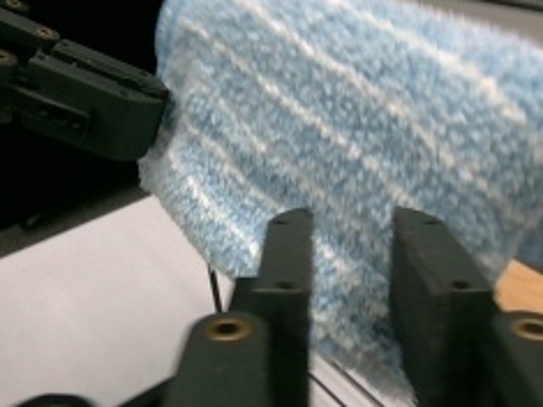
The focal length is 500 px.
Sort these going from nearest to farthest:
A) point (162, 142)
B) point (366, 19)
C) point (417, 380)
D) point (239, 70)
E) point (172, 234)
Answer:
point (417, 380) → point (366, 19) → point (239, 70) → point (162, 142) → point (172, 234)

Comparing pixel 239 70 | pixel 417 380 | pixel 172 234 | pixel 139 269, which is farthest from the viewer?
pixel 172 234

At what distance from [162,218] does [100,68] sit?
0.379 metres

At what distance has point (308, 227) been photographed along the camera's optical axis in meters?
0.097

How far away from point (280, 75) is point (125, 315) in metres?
0.334

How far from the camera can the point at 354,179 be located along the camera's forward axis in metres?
0.138

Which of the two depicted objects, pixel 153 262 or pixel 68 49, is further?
pixel 153 262

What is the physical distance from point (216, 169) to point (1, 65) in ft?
0.232

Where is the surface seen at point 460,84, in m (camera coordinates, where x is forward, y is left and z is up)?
(0.119, -0.046, 0.029)

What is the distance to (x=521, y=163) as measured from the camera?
0.110 metres

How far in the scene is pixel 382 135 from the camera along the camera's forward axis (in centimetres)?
13.3

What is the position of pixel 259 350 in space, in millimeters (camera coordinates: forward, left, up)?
(64, 1, -19)

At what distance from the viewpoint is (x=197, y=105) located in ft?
0.576

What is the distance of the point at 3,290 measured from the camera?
1.545 feet

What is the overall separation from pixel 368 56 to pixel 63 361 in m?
0.361

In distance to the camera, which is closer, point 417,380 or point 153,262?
point 417,380

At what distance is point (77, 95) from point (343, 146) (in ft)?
0.286

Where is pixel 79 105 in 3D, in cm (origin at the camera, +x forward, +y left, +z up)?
(16.7, 6.1, 3.1)

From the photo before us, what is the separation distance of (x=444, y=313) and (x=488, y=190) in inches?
2.14

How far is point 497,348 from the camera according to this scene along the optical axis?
2.55 inches

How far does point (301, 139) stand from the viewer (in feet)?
0.489

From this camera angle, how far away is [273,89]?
0.511 ft

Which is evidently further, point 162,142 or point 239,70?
point 162,142
